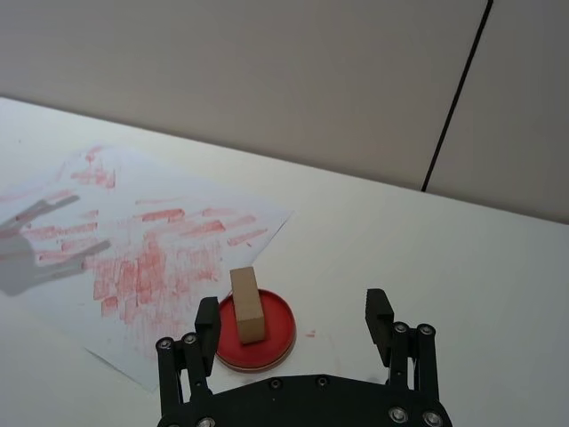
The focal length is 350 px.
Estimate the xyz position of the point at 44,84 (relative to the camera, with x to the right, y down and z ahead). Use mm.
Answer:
(-353, -192, 514)

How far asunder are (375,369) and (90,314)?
0.224 meters

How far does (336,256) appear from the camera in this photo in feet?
1.083

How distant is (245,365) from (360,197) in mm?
220

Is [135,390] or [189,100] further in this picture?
[189,100]

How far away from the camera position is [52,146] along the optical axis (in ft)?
1.484

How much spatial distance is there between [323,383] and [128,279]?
0.241 metres

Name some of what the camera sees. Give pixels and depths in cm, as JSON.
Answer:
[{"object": "stamp", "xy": [248, 306], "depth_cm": 24.3}]

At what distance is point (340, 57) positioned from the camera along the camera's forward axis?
340 millimetres

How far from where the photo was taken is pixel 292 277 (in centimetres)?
31.2

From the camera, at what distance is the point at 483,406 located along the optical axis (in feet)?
0.766

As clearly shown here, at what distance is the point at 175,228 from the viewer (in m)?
0.350

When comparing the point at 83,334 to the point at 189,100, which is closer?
the point at 83,334

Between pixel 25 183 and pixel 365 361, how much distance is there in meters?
0.408

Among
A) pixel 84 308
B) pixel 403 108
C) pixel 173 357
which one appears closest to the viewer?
pixel 173 357

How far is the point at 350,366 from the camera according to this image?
25.3 centimetres

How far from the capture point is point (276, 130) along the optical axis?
0.423 metres

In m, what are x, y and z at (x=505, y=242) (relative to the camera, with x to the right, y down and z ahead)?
(0.218, 0.028, 0.341)
